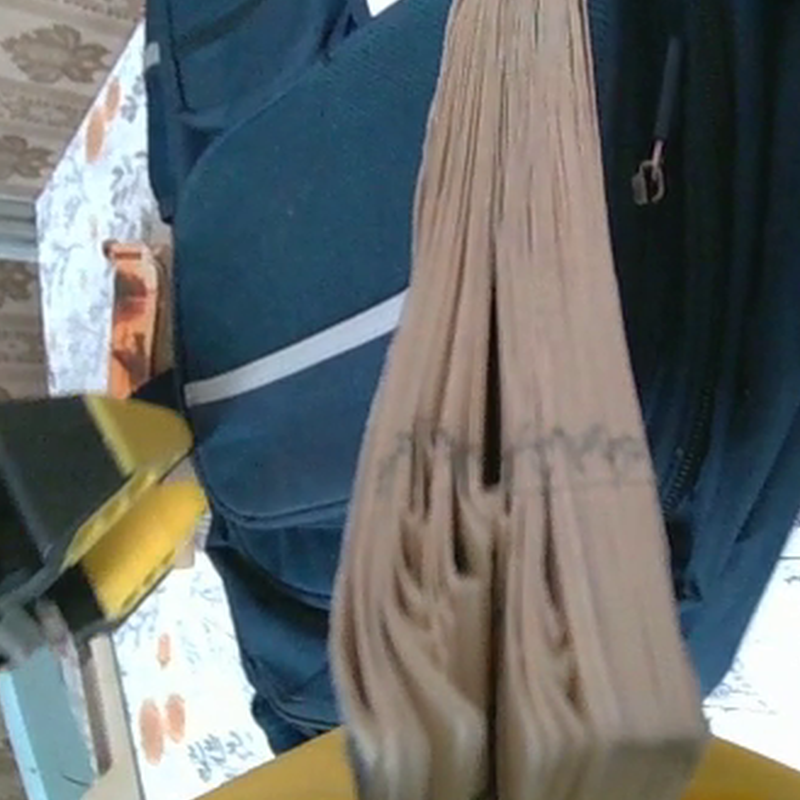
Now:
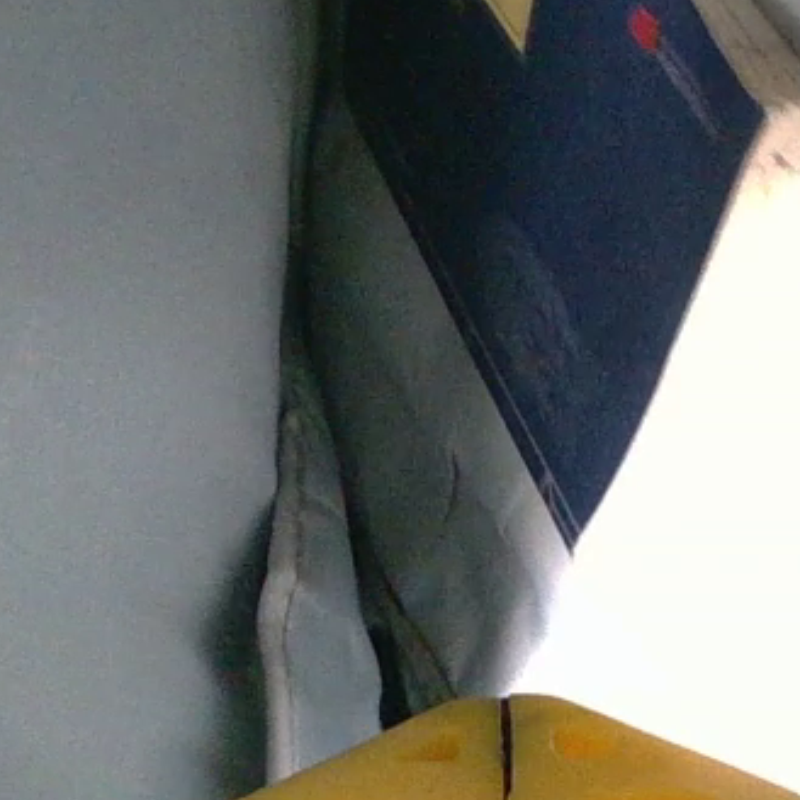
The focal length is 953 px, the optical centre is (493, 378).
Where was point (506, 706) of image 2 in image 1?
on the gripper
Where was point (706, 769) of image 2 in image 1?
on the gripper
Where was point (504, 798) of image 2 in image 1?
on the gripper
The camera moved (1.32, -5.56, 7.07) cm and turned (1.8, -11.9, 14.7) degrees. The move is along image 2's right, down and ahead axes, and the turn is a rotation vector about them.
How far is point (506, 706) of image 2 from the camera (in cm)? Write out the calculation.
Same point in image 1: it moves with the camera, so can't triangulate
Depth by eye: about 8.7 cm
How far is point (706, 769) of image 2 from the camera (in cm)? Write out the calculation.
Same point in image 1: it moves with the camera, so can't triangulate
Depth by eye: about 7.3 cm
